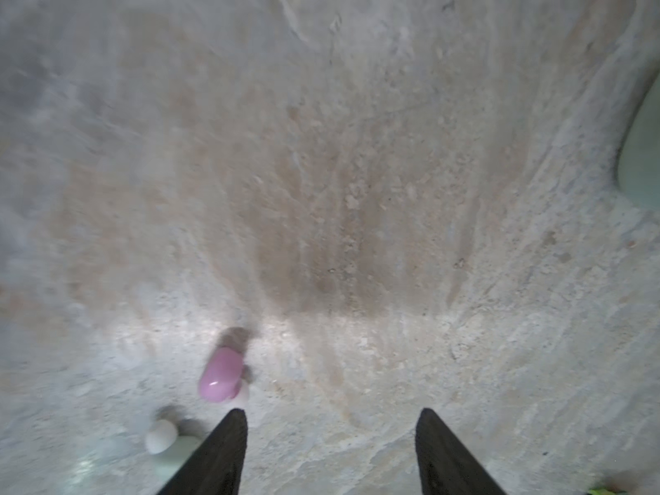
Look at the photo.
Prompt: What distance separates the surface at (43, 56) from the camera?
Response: About 8.5 centimeters.

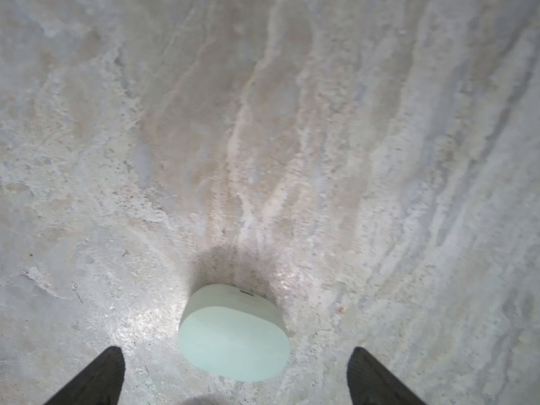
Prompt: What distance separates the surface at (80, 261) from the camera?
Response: About 12.1 centimeters.

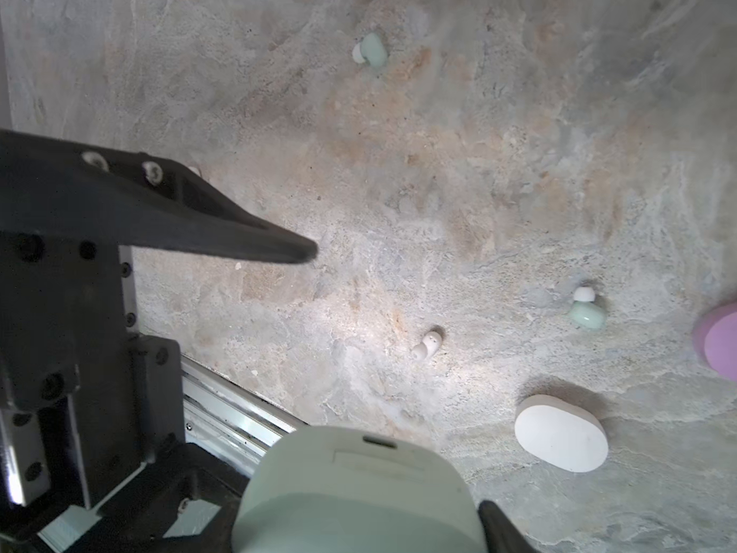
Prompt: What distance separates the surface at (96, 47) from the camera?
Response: About 40.8 centimeters.

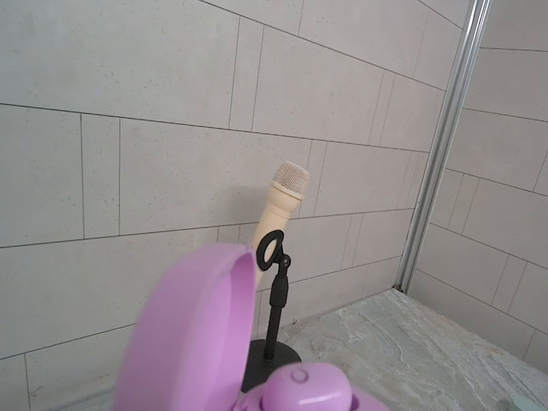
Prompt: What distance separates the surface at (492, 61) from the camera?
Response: About 74.9 centimeters.

